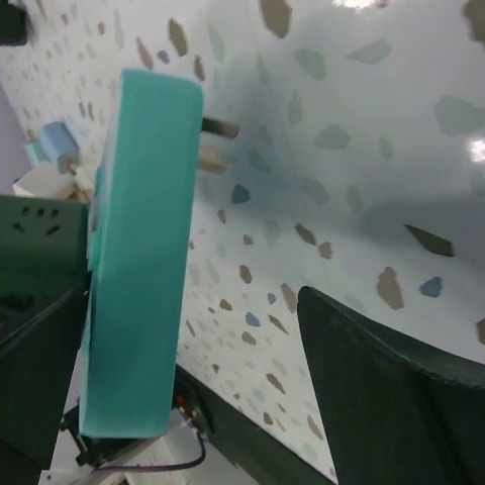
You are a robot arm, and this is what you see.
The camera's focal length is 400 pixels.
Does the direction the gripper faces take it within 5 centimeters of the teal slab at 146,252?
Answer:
yep
